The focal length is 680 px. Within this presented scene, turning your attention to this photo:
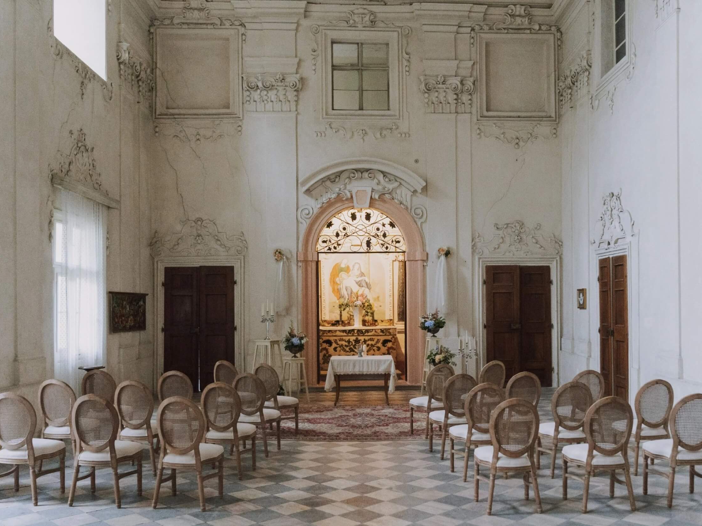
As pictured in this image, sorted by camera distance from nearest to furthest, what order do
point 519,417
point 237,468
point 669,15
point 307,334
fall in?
point 519,417 < point 237,468 < point 669,15 < point 307,334

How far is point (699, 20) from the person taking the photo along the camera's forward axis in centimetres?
788

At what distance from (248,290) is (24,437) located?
739 cm

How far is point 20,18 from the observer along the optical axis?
7994mm

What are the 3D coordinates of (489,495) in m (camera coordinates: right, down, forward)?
(1.11, 1.85, 5.41)

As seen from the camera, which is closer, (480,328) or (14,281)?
(14,281)

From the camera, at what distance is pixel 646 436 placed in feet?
20.8

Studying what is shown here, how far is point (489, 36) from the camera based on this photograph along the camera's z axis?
13.3 metres

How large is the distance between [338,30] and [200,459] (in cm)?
991

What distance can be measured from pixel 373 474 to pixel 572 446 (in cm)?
200

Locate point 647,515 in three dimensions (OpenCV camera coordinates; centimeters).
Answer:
(233, 198, 533)

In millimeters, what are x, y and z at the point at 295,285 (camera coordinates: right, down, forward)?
(-1065, 434, 13003)

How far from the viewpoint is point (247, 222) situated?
13.1m

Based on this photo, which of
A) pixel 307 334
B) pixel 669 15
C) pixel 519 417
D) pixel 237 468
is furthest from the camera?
pixel 307 334

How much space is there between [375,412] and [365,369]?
34.1 inches

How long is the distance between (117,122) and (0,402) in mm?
6638

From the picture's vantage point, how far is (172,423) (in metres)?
5.49

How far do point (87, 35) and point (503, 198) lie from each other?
787 centimetres

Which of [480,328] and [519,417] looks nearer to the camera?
[519,417]

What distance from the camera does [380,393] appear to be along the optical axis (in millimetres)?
12480

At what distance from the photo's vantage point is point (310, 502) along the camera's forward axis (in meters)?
5.84

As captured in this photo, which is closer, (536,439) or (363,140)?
(536,439)

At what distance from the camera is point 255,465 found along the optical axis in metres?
6.91
